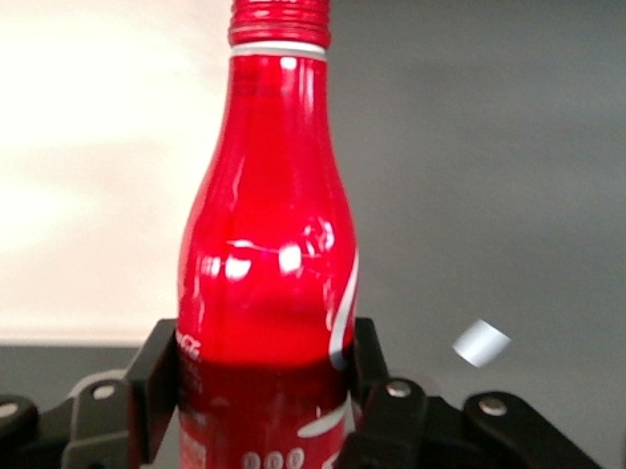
[request] Before I do anything, I need to know how wide the small white scrap @ (479, 342) is.
[reply] approx. 31 millimetres
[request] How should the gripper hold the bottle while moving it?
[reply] Grip it firmly around the body and keep it level so it doesn't slip or tip.
[request] From the camera, how far is the small white scrap @ (479, 342)?
[reply] approx. 347 millimetres
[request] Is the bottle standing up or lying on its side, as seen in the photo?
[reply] It appears upright, with its neck pointing towards the top of the photo.
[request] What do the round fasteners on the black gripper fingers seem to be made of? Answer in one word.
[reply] Metal
